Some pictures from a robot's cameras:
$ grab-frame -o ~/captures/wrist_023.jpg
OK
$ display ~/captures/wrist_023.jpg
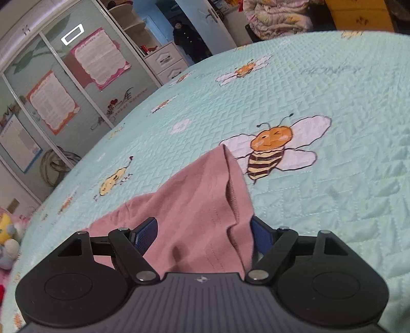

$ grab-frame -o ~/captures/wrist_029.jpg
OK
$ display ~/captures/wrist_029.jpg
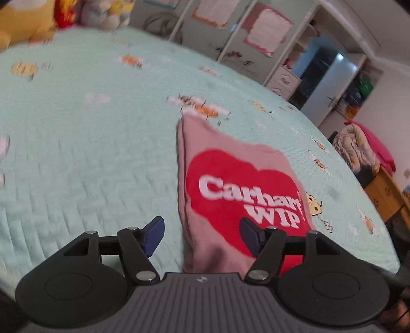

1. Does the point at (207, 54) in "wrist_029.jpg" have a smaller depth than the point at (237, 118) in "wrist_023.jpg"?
nope
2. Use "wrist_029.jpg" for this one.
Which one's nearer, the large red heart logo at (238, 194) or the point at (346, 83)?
the large red heart logo at (238, 194)
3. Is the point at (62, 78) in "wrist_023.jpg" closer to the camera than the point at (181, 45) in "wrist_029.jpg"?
yep
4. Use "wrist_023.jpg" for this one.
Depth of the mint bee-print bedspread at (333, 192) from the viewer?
roughly 12.3 centimeters
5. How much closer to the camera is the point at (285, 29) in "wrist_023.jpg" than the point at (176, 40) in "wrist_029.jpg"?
110.0 centimeters
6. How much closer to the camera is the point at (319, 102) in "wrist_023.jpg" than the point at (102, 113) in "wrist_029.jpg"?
6.5 centimeters
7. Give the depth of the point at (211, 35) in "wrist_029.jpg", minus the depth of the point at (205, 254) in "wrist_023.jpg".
181.8 centimeters
